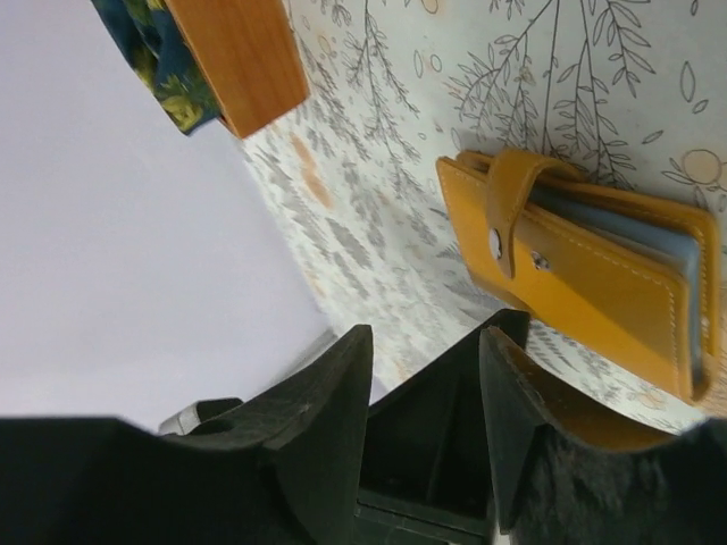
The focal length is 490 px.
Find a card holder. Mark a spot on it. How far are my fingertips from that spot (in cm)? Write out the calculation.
Where the fingertips would meet: pixel (425, 338), depth ≈ 14.9 cm
Card holder: pixel (592, 254), depth ≈ 13.3 cm
Forward = object depth - fingertip depth = 13.3 - 14.9 = -1.6 cm
Right of the fingertips ≈ 4.5 cm
Down from the fingertips ≈ -2.5 cm
Straight-line distance = √(forward² + right² + down²) = √((-1.6)² + 4.5² + (-2.5)²) = 5.4 cm
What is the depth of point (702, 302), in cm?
13.5
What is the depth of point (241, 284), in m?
0.704
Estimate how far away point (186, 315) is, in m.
0.659
